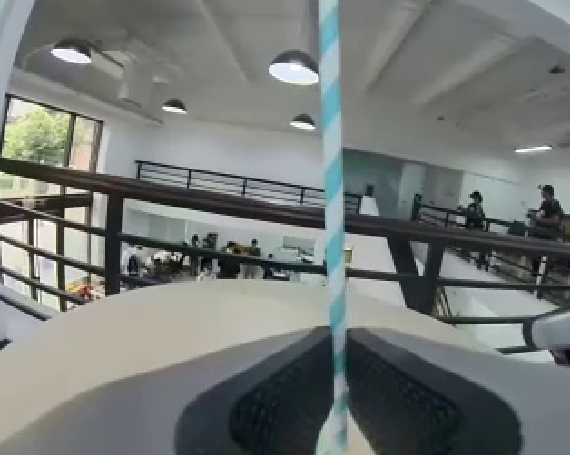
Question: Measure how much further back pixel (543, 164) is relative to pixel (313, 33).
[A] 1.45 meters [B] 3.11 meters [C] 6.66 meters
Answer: A

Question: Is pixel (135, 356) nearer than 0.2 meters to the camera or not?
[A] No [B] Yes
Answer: A

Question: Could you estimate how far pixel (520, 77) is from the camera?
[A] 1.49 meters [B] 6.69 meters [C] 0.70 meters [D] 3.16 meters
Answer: D

